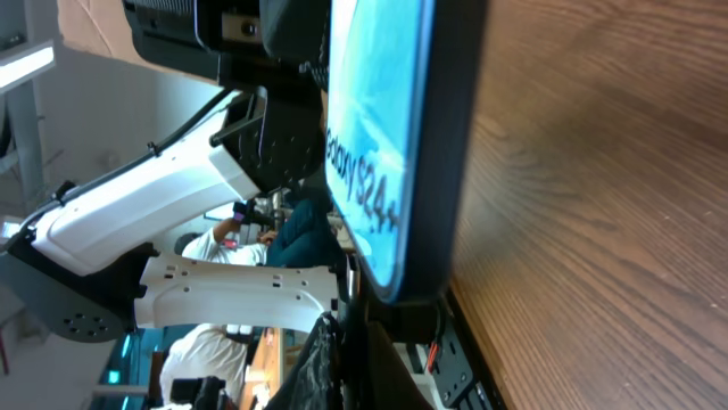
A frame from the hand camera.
Q: Between the spot at (48, 87) and the spot at (229, 124), which is further from where the shot was taken?
A: the spot at (48, 87)
Q: What's the camera's distance to the spot at (668, 207), in millimetres?
A: roughly 266 millimetres
Q: As seen in the photo, which lies farther from the camera: the spot at (60, 385) or the spot at (155, 186)?
A: the spot at (60, 385)
Q: depth from camera for the spot at (61, 199)
Give it in millimetres.
A: roughly 313 millimetres
Q: Work out how far the spot at (245, 324) is from the camera's viewpoint. Give it in millimetres.
A: roughly 384 millimetres
